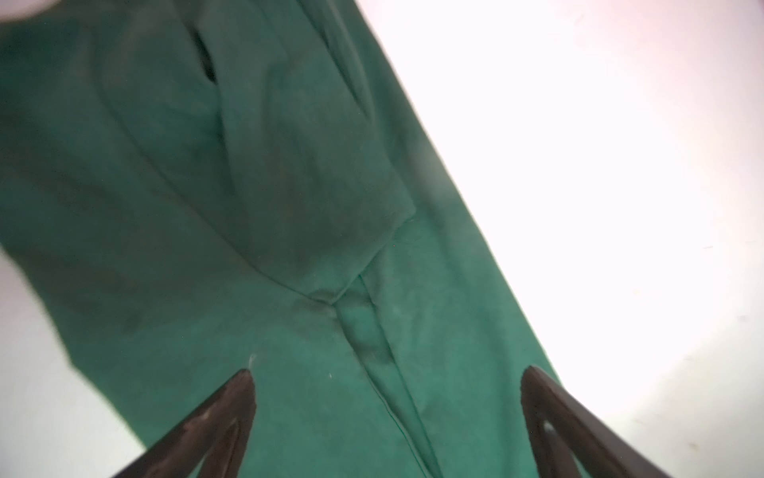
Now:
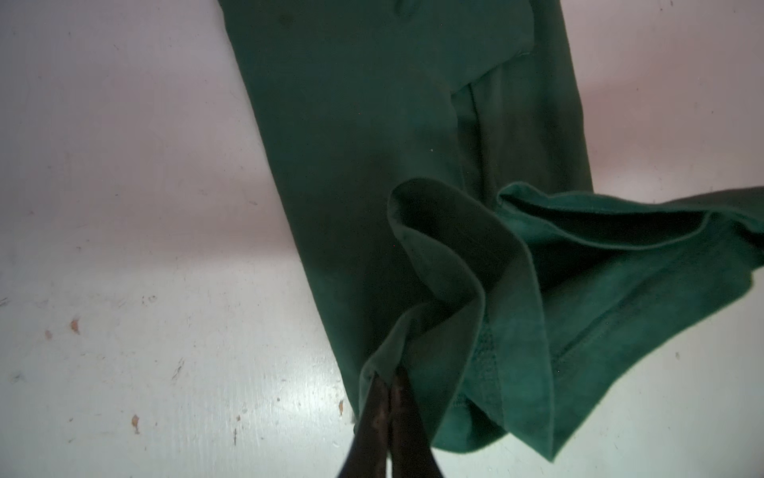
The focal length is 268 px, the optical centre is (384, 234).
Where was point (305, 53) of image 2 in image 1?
[163, 347]
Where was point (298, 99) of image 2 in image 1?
[168, 395]
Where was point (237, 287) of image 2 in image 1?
out of view
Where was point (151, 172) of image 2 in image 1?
out of view
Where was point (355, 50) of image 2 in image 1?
[217, 315]
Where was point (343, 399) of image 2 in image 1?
out of view
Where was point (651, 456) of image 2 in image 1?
out of view
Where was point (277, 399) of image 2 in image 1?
out of view
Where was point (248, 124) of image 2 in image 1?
[128, 428]
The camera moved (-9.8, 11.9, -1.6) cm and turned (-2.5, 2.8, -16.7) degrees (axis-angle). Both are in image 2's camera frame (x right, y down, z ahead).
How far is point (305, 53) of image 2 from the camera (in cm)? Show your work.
In image 1: (163, 347)
Lens distortion: small, but non-square pixels can throw off triangulation
Estimated depth ≈ 16.6 cm
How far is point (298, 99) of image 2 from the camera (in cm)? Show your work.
In image 1: (168, 395)
Lens distortion: small, but non-square pixels can throw off triangulation
Estimated depth ≈ 16.7 cm
